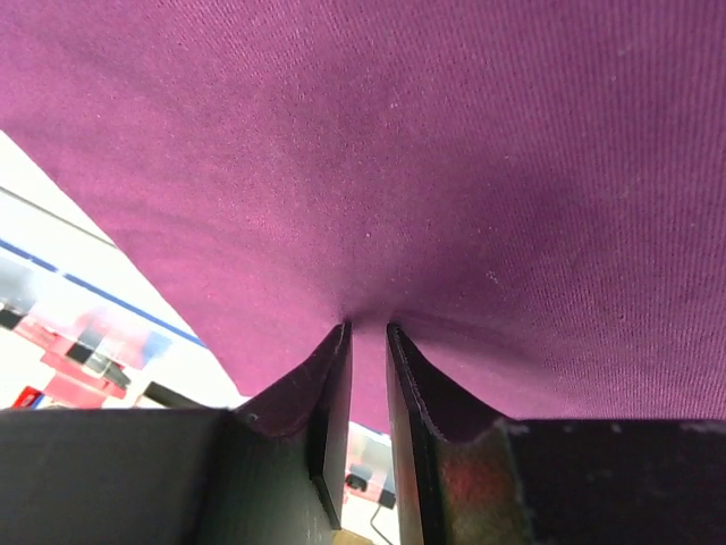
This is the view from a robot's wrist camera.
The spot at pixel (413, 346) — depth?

120 millimetres

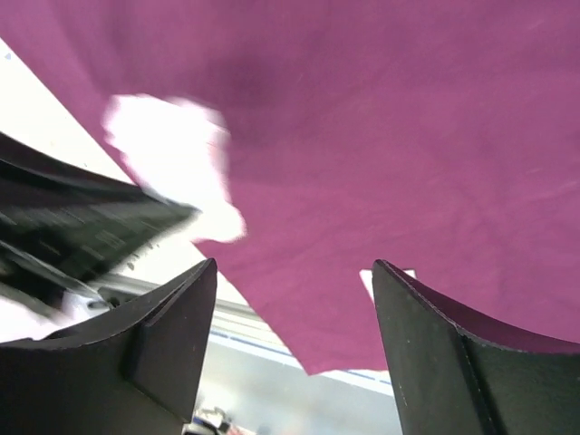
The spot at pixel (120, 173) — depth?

404 millimetres

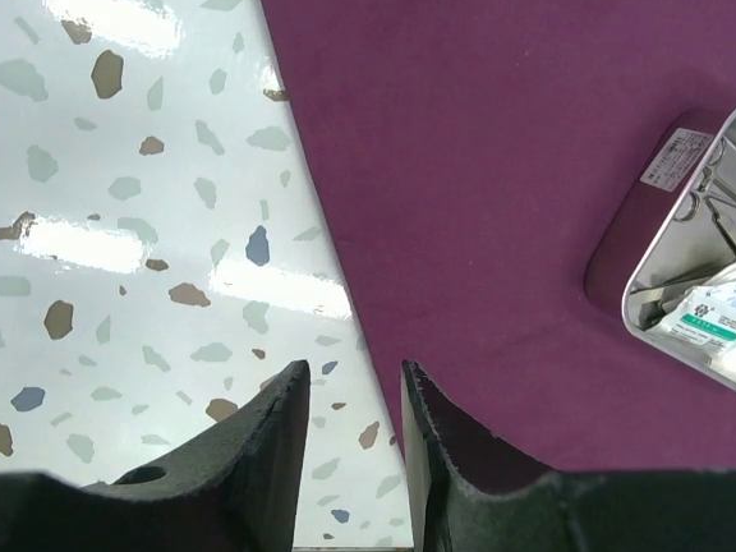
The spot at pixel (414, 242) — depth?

288 millimetres

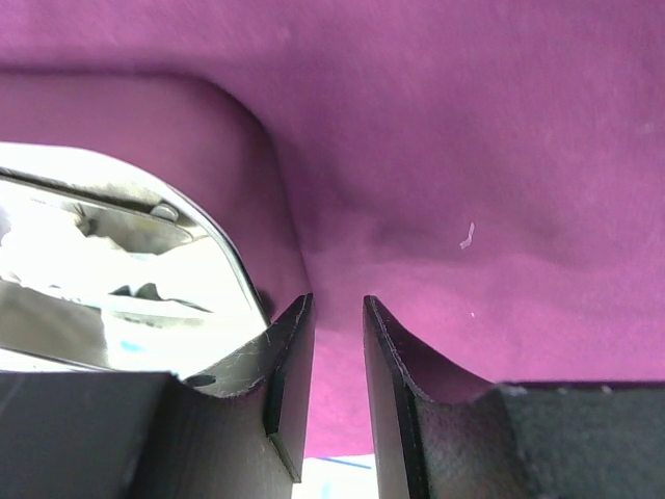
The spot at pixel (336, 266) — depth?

168 millimetres

